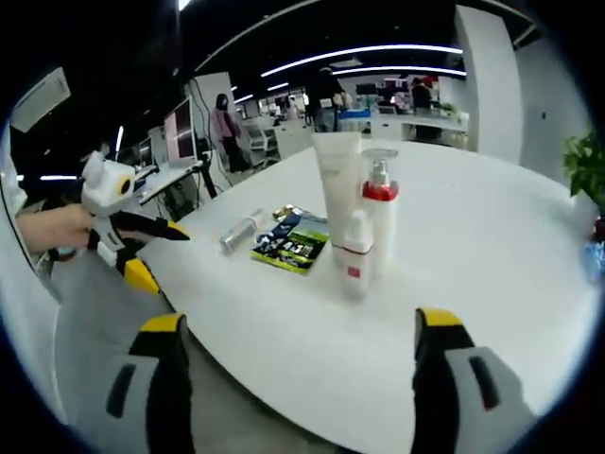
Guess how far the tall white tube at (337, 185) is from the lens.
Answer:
22.6 cm.
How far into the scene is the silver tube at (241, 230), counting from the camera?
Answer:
38.2 cm.
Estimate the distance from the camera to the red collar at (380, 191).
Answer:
19.4 cm.
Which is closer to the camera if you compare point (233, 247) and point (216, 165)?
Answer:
Point (233, 247).
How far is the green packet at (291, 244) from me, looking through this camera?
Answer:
34.7 cm.
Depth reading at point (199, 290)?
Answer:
29.0 cm.
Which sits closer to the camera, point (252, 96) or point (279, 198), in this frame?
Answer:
Point (279, 198).
